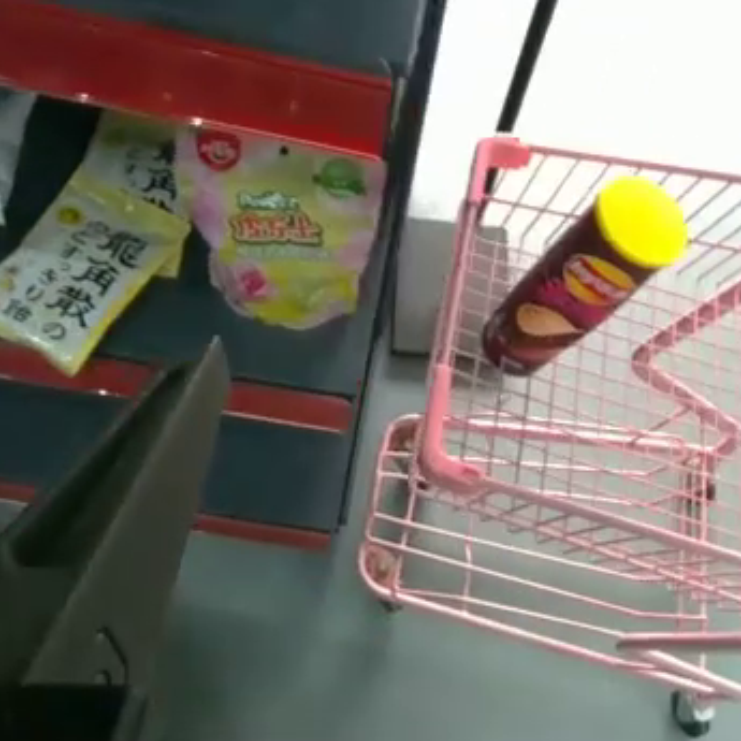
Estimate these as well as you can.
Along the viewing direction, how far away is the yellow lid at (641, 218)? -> about 46.5 cm
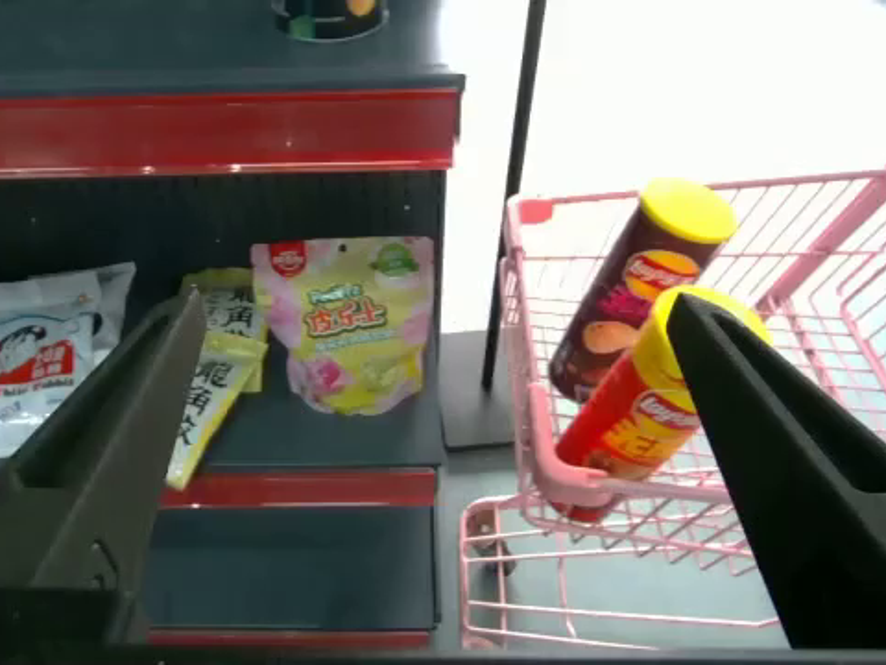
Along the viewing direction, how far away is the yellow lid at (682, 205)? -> about 42.1 cm
